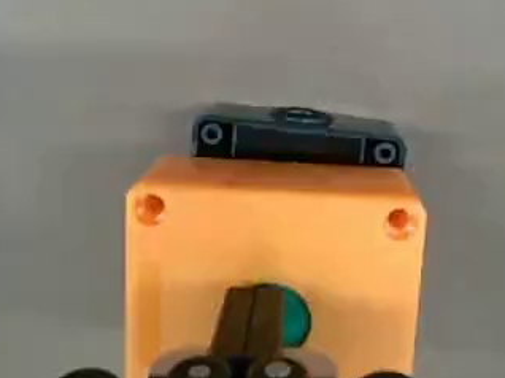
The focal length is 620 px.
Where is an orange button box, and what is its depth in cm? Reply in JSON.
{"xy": [273, 266], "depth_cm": 15.9}
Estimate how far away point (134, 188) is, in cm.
16.0
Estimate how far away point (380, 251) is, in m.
0.159
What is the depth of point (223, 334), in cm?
12.9
